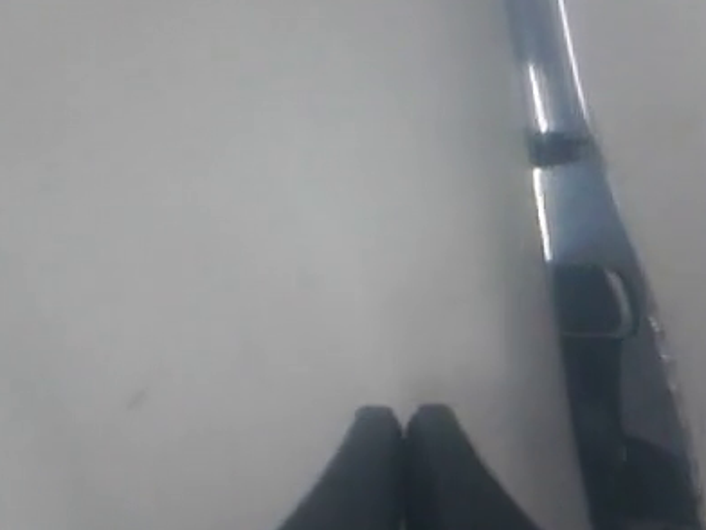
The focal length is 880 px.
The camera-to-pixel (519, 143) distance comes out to 14.6 centimetres.
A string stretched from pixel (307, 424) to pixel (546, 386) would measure 4.1 centimetres.
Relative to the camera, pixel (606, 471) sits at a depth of 14.1 centimetres.
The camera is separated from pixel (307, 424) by 15.1 centimetres.
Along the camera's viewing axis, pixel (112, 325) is 16.0 centimetres out.
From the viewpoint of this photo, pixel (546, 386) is 14.3 centimetres away.
